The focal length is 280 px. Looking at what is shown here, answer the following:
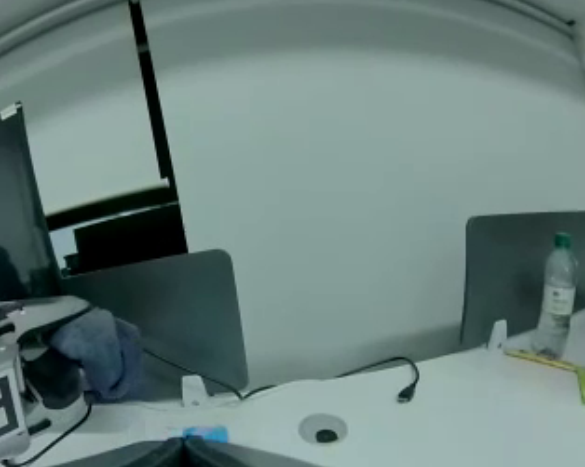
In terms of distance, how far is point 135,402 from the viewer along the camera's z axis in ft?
1.210

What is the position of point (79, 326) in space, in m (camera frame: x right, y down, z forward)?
(-0.205, 0.086, 0.211)

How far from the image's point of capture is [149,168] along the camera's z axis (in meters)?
0.624

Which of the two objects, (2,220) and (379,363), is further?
(379,363)

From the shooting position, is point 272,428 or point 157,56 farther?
point 157,56

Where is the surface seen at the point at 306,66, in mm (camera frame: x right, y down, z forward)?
(54, -415, 707)

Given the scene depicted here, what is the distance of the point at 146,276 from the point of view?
366mm

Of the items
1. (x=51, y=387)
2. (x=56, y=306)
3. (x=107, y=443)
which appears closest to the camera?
(x=51, y=387)

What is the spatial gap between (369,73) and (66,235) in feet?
2.913

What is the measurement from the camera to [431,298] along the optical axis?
784mm

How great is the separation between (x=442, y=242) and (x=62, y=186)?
1.009m

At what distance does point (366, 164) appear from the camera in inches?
28.95

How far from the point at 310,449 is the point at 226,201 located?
20.89 inches

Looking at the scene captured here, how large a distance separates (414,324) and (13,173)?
0.899 meters

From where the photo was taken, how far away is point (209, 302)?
389mm

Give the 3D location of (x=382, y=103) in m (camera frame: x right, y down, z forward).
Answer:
(0.240, -0.331, 0.749)

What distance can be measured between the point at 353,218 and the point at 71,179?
711 mm

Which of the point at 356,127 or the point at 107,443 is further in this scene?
the point at 356,127

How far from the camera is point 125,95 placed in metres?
0.611

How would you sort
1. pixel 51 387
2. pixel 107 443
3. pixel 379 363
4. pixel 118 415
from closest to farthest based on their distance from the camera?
1. pixel 51 387
2. pixel 107 443
3. pixel 118 415
4. pixel 379 363

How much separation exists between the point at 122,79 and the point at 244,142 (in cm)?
35.7

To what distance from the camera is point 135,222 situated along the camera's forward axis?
61.6cm

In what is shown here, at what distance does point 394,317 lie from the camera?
0.756 m
